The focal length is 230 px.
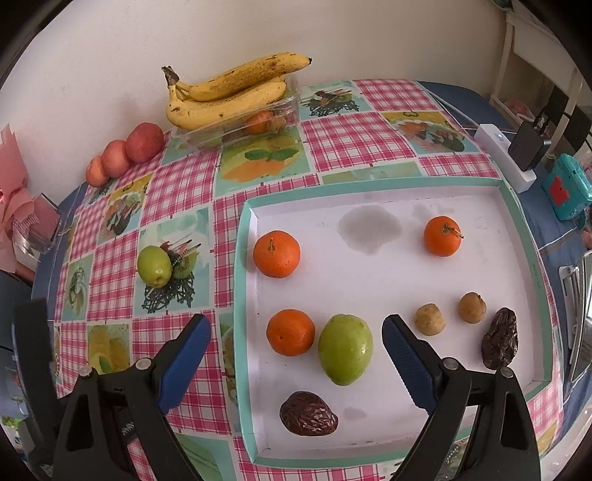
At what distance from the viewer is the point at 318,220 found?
216 mm

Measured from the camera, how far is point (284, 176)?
0.243m

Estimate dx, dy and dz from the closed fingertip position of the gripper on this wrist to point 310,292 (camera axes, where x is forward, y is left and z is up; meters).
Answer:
(0.062, -0.012, 0.004)

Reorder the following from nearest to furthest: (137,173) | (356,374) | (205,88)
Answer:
1. (356,374)
2. (205,88)
3. (137,173)

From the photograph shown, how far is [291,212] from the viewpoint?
22.3 cm

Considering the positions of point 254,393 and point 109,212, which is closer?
point 254,393

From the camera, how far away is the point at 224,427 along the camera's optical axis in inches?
6.11

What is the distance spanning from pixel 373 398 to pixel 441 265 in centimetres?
13.0

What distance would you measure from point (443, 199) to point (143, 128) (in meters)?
0.478

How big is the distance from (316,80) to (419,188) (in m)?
0.307

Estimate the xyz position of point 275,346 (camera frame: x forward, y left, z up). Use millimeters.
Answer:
(157, 15, -68)

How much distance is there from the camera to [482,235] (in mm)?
178

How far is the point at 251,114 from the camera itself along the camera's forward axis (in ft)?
0.776

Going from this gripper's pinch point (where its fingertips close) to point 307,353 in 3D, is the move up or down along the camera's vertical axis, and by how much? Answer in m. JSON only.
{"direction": "down", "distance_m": 0.043}

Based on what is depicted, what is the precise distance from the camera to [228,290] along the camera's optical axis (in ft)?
0.684

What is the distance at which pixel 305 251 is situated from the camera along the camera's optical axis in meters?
0.206

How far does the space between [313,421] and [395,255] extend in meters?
0.152

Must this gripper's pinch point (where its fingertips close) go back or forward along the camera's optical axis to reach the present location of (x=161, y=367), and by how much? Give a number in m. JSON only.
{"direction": "back", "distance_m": 0.064}

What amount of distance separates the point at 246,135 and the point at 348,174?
0.167 m

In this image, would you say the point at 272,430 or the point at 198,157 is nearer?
the point at 272,430

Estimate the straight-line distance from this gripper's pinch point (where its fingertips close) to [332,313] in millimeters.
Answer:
60

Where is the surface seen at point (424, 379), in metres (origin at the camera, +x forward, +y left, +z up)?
(0.063, -0.047, -0.045)

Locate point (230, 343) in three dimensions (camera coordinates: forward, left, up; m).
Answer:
(0.188, 0.058, -0.080)

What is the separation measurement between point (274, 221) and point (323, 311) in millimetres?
100

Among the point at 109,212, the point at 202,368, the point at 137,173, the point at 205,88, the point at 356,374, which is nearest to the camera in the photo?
the point at 356,374

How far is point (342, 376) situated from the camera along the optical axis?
5.41 inches

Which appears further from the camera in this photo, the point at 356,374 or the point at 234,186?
the point at 234,186
